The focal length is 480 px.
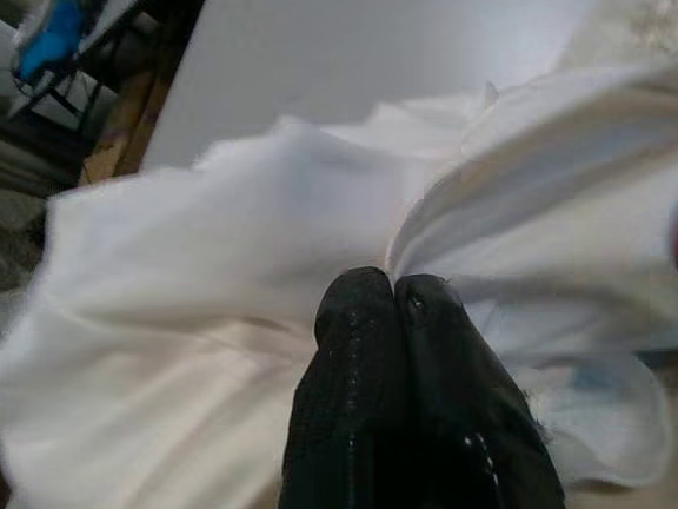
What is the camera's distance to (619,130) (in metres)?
0.092

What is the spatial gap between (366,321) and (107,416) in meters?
0.081

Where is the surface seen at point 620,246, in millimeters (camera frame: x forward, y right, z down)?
(95, 57, -1)

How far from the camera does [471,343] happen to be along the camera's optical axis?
70mm

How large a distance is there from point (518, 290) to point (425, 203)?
0.029 metres

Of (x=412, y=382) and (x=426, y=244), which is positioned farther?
(x=426, y=244)

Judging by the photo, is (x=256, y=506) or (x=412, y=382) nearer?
(x=412, y=382)

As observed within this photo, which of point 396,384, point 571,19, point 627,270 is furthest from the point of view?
point 571,19

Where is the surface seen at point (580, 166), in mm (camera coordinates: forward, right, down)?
(96, 49, -18)

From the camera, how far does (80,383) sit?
0.125 m

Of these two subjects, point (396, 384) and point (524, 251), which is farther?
point (524, 251)

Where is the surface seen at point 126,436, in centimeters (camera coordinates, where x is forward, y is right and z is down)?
(11.4, -5.0, 4.3)

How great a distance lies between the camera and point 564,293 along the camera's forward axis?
0.105 m

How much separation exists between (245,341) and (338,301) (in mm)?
37

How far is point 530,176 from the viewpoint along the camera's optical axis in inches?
3.83

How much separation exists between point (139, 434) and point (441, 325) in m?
0.079

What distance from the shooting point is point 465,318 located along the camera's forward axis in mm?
77

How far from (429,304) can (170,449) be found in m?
0.069

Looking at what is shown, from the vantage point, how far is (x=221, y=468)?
0.101 metres

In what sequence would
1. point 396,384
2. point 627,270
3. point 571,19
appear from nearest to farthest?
point 396,384
point 627,270
point 571,19

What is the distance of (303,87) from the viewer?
0.405m

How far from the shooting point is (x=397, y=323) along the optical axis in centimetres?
7.8
